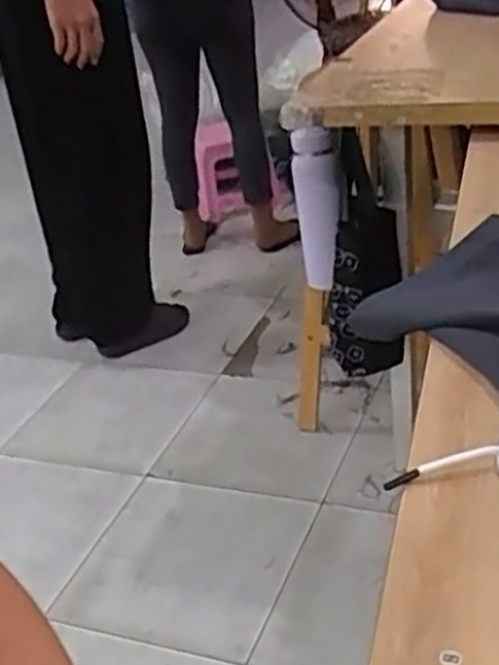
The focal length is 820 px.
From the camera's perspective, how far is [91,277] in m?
2.192

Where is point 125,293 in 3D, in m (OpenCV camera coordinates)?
(-0.323, -0.097, 2.172)

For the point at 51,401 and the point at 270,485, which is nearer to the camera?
the point at 270,485

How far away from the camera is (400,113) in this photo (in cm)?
103.7

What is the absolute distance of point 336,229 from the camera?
129.8 centimetres

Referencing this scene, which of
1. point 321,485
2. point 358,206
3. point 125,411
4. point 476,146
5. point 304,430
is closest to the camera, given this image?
point 476,146

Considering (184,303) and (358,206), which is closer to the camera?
(358,206)

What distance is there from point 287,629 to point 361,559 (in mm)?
210

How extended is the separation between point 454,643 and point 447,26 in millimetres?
1231

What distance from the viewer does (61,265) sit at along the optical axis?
2244mm

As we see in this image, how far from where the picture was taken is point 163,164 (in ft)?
9.109

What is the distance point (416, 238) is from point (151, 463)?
80.9 centimetres

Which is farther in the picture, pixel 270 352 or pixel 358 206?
pixel 270 352

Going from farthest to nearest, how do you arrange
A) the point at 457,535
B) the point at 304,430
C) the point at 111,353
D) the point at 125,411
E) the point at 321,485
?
the point at 111,353 → the point at 125,411 → the point at 304,430 → the point at 321,485 → the point at 457,535

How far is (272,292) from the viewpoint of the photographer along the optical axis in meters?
2.438

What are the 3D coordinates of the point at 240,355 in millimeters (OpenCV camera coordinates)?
(-24, 62, 2129)

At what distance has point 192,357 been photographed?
2.141 meters

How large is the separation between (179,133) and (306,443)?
1.358 metres

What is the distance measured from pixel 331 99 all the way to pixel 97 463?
1.125 m

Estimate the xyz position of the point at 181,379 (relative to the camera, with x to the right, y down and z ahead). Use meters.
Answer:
(-0.172, 0.120, 2.082)

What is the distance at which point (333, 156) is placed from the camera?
1.312m

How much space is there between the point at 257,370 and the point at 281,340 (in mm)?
149

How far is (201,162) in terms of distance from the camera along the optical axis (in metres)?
2.911
